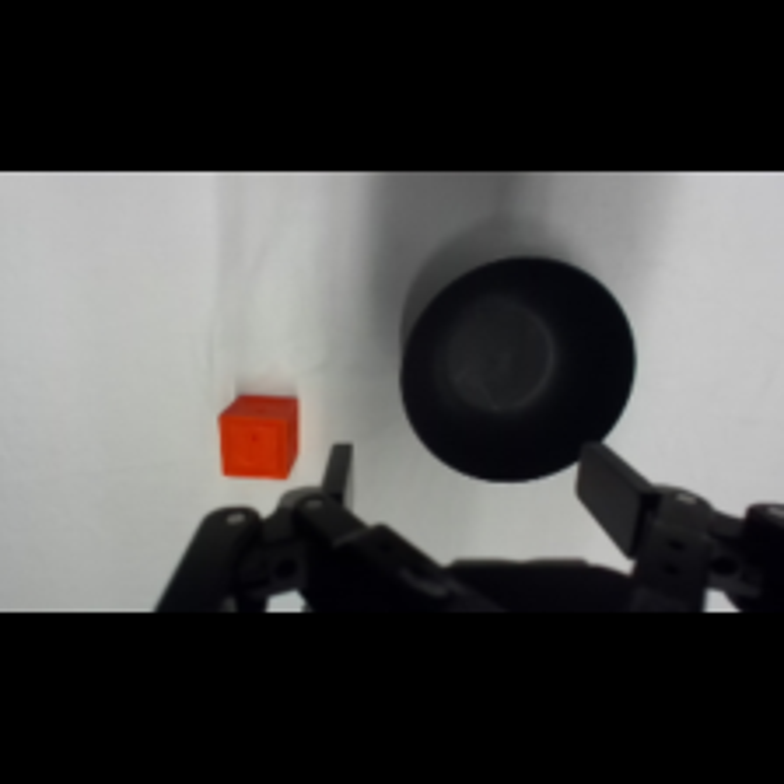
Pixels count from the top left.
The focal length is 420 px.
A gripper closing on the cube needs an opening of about 5.8 cm.
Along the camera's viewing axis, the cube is 34.5 cm out.
